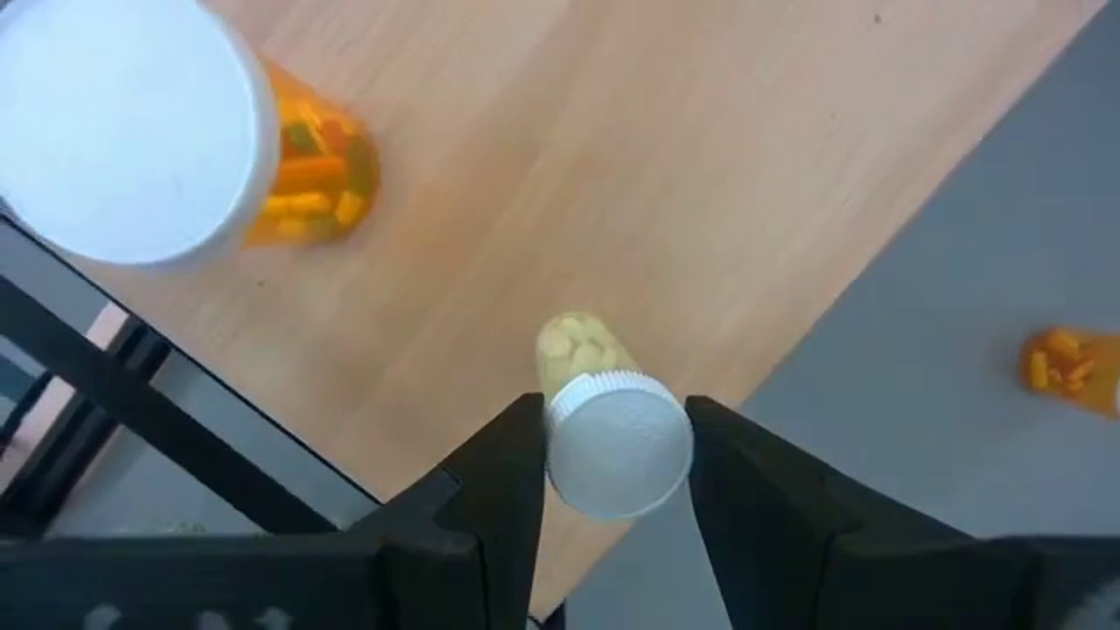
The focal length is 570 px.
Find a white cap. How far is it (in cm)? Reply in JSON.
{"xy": [620, 426], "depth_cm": 9.6}
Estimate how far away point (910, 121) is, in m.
0.148
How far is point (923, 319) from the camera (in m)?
0.311
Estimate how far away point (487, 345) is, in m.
0.158
